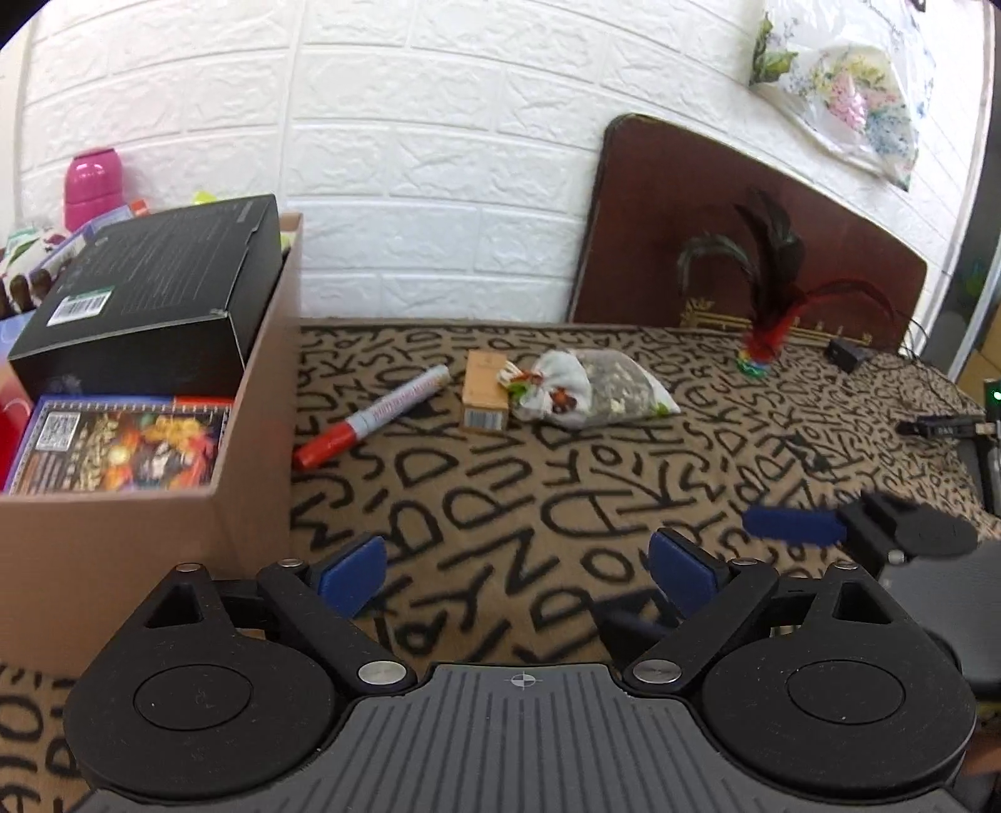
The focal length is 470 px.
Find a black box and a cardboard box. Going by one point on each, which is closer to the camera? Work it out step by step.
Black box: at (157, 309), depth: about 11.2 cm
Cardboard box: at (485, 399), depth: about 31.0 cm
Comparison: 11.2 < 31.0
Closer: black box
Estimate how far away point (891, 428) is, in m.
0.479
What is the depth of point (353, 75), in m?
0.316
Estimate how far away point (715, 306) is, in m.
0.588
